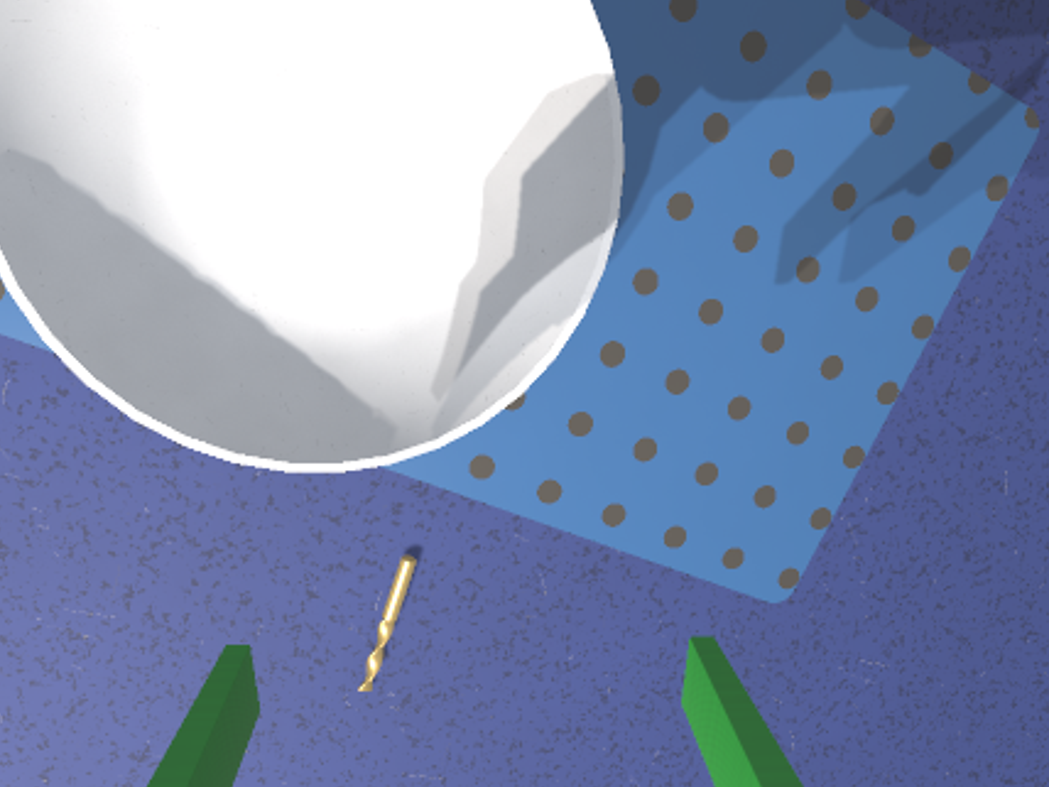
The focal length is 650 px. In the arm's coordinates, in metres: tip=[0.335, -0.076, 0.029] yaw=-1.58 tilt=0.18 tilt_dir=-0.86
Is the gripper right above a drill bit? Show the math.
Drill bit: pixel (388, 619)
Going straight down, the gripper lands at: (429, 497)
Offset right in the picture ≈ -0.018 m
Offset up in the picture ≈ -0.048 m
Picture right, in the arm's axes = (cos(yaw), sin(yaw)) = (cos(-1.58), sin(-1.58)) = (-0.009, -1.000)
Picture up, in the arm's axes = (-sin(yaw), cos(yaw)) = (1.000, -0.009)
Move = offset right × picture right + offset up × picture up = -0.018 × (-0.009, -1.000) + (-0.048) × (1.000, -0.009) = (-0.048, 0.018) m
New position = tip + move = (0.335, -0.076) + (-0.048, 0.018) = (0.287, -0.058) m
Length of the move = √((-0.048)² + 0.018²) = 0.051 m
Lined up (within 0.02 m)? 0.051 ≥ 0.02, so no
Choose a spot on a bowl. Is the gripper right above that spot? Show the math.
Bowl: pixel (290, 133)
Going straight down, the gripper lands at: (429, 497)
Offset right in the picture ≈ -0.043 m
Offset up in the picture ≈ 0.134 m
Picture right, in the arm's axes = (cos(yaw), sin(yaw)) = (cos(-1.58), sin(-1.58)) = (-0.009, -1.000)
Picture up, in the arm's axes = (-sin(yaw), cos(yaw)) = (1.000, -0.009)
Move = offset right × picture right + offset up × picture up = -0.043 × (-0.009, -1.000) + 0.134 × (1.000, -0.009) = (0.134, 0.042) m
New position = tip + move = (0.335, -0.076) + (0.134, 0.042) = (0.469, -0.034) m
Length of the move = √(0.134² + 0.042²) = 0.140 m
Lined up (within 0.02 m)? 0.140 ≥ 0.02, so no
